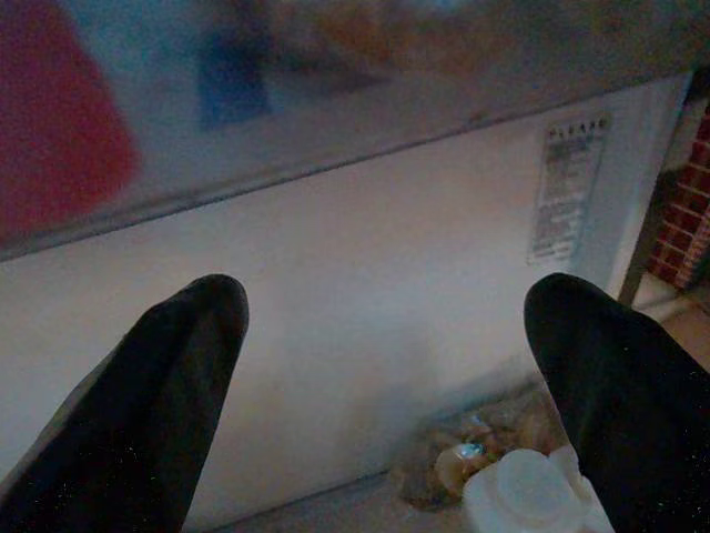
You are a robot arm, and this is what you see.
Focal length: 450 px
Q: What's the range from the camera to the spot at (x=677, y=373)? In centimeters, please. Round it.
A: About 6 centimeters
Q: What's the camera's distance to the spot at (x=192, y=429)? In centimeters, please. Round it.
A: About 8 centimeters
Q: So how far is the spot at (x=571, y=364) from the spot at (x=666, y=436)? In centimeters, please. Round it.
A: About 2 centimeters
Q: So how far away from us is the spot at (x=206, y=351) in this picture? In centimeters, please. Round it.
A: About 8 centimeters
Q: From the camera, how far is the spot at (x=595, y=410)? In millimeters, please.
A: About 76 millimeters
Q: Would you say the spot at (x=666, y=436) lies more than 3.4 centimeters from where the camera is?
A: Yes
